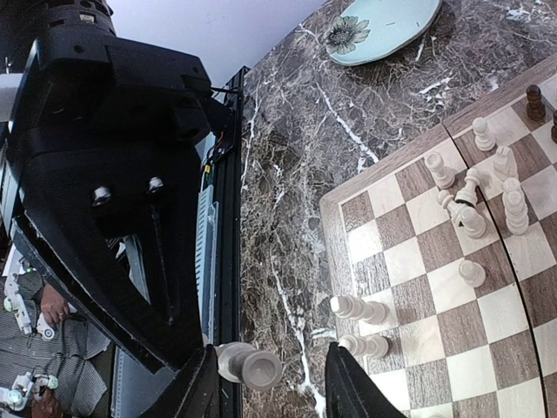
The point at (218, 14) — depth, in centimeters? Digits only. 59.8
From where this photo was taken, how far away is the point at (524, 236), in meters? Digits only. 0.142
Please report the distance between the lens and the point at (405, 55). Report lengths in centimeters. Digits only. 31.1
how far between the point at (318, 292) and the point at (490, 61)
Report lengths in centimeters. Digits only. 29.7
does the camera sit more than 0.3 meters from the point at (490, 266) No.
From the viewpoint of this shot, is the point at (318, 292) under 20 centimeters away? No.
